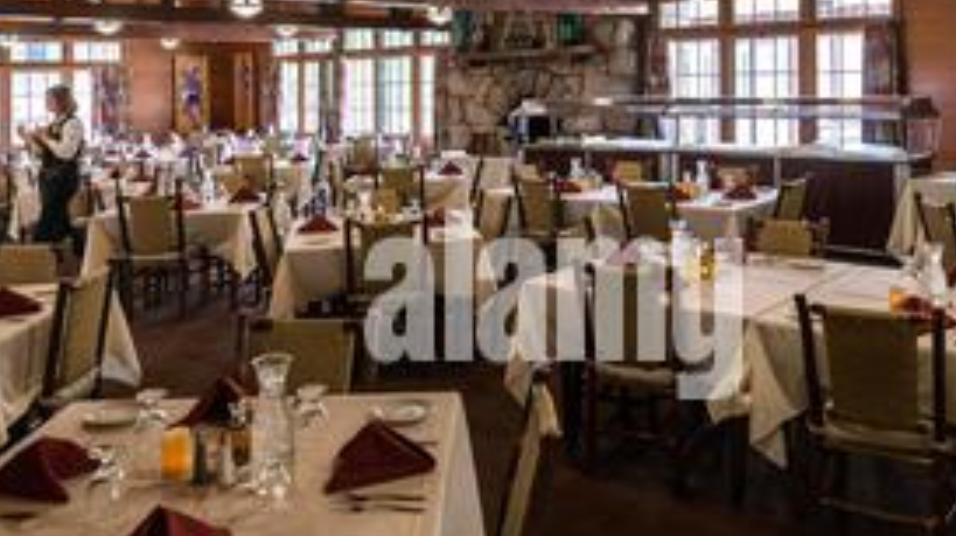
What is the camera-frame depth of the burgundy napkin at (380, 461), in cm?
253.9
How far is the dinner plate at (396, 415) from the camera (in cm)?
292.6
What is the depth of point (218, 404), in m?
2.838
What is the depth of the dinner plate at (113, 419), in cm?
295.5
